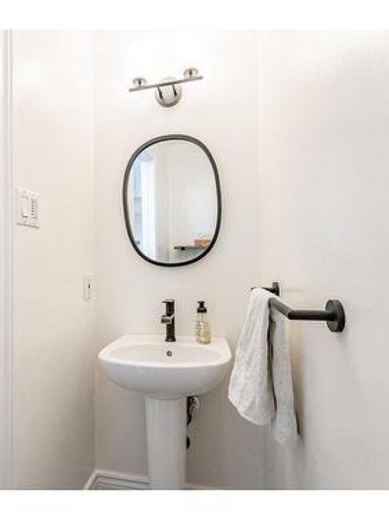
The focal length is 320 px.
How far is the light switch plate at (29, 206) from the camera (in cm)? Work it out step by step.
Edge pixels: (28, 189), (26, 227)
Physical size ≈ 11.7 cm
Size in pixels = √((28 - 26)² + (227 - 189)²) = 38 px
Depth = focal length × physical size / size in pixels = 320 × 11.7 / 38 = 98.5 cm
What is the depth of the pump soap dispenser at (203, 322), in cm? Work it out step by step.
Edge pixels: (203, 300), (203, 344)
Physical size ≈ 18.9 cm
Size in pixels = 344 - 300 = 44 px
Depth = focal length × physical size / size in pixels = 320 × 18.9 / 44 = 137.5 cm
